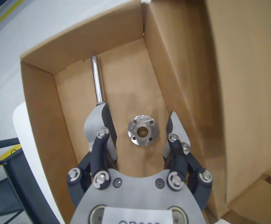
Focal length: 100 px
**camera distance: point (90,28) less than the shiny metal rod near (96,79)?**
yes

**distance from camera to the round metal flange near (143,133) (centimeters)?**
18.4 centimeters

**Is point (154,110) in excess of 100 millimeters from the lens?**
yes

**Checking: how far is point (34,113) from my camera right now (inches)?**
5.6 inches

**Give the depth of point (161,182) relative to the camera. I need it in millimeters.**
61 millimeters

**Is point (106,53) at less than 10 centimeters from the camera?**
no

